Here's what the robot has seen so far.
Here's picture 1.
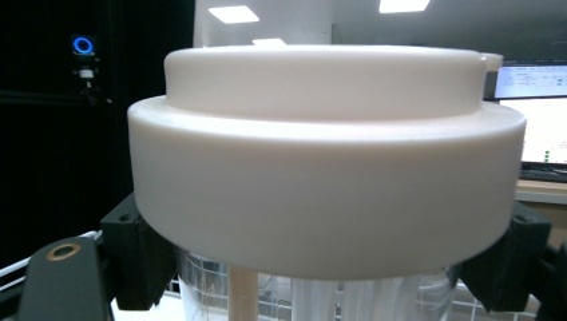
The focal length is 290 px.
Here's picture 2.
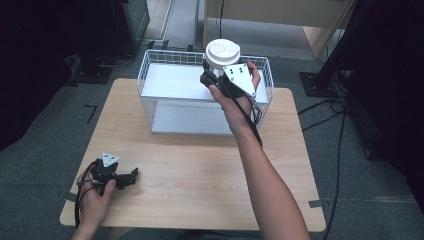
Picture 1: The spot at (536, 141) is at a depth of 157.0 cm.
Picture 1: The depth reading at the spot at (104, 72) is 118.7 cm.
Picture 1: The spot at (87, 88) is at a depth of 115.2 cm.
